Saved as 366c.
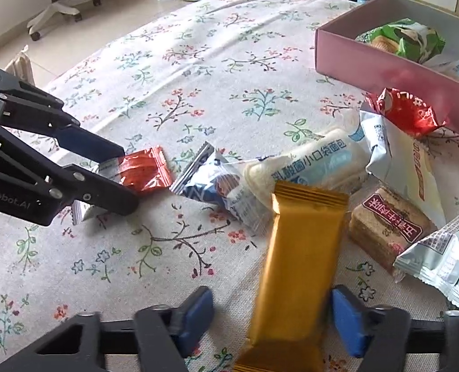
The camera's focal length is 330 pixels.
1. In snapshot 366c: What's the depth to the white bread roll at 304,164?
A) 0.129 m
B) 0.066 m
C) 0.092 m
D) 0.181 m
D
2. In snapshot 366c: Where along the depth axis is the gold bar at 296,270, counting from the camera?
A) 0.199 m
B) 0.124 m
B
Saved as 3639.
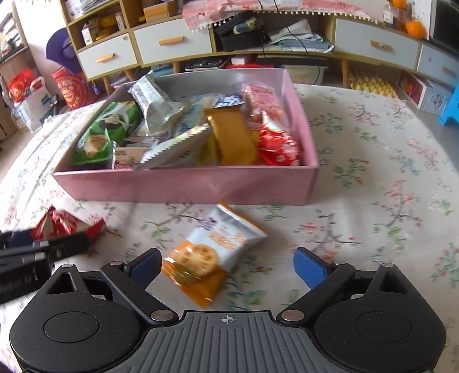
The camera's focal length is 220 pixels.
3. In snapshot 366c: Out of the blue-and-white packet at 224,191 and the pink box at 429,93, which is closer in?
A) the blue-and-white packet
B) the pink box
A
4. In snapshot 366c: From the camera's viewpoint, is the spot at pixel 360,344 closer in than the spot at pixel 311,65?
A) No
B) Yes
B
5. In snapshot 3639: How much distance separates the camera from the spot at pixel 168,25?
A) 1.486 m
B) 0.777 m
B
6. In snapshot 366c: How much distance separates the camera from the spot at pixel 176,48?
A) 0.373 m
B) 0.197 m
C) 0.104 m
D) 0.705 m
A
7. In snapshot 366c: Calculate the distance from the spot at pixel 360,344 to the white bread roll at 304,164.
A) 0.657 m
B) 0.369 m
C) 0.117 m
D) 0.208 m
C
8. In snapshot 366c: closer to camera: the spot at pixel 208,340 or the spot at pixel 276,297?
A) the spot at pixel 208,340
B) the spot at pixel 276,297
B
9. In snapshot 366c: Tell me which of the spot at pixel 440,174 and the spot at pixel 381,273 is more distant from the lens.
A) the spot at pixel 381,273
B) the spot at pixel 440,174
B
